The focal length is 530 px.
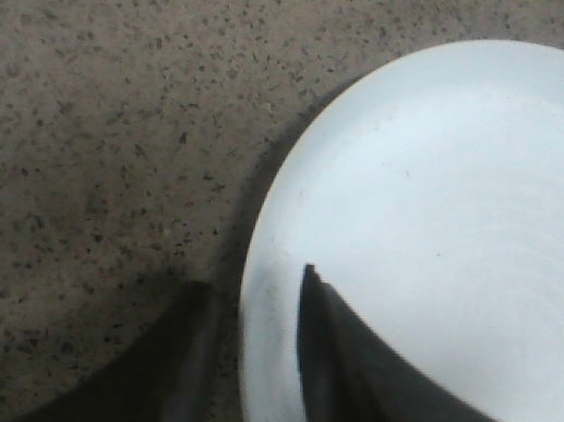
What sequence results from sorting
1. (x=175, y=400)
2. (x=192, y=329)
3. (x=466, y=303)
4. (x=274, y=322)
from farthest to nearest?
1. (x=466, y=303)
2. (x=274, y=322)
3. (x=192, y=329)
4. (x=175, y=400)

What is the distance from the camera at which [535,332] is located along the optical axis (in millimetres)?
167

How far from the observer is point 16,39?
0.15m

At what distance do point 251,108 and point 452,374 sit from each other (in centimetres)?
9.8

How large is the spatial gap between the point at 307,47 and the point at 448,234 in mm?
76

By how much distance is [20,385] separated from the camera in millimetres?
129

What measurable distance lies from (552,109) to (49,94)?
0.16 meters

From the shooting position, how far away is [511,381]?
0.16 meters

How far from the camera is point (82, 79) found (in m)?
0.15

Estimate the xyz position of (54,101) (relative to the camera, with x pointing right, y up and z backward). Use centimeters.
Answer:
(-6.4, 3.1, -14.9)

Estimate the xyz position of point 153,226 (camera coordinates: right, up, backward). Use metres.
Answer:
(-0.036, -0.004, -0.147)

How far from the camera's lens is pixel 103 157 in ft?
0.49

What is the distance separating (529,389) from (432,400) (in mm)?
101

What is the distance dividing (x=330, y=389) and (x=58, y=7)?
0.437 feet

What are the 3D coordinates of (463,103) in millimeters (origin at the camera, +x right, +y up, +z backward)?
(59, 35, -176)

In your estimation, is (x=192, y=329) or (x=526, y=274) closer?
(x=192, y=329)

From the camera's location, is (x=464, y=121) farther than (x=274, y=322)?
Yes

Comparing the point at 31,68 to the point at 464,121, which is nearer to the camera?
the point at 31,68

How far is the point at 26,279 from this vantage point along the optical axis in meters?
0.14

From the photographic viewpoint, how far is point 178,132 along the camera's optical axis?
0.16 metres

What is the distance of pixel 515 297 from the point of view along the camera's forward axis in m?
0.17

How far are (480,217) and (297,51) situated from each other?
7.9 cm

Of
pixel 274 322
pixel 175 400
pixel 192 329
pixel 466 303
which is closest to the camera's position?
pixel 175 400
